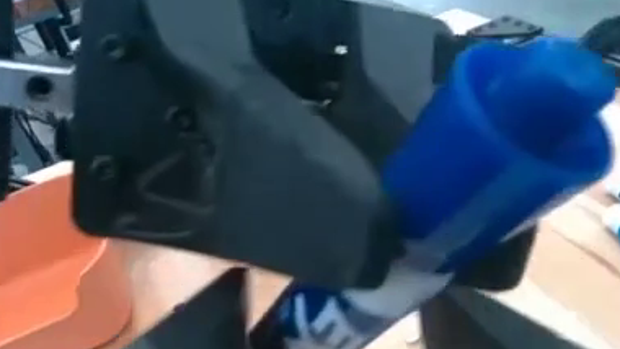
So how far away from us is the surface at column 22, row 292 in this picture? 439 millimetres.
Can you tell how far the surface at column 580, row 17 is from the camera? 2710 millimetres.
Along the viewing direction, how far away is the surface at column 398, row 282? 81 millimetres.
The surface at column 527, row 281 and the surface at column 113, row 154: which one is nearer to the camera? The surface at column 113, row 154.
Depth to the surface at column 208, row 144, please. 107 millimetres.
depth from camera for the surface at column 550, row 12 2808 millimetres.
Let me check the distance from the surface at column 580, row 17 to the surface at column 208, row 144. 3025 millimetres.
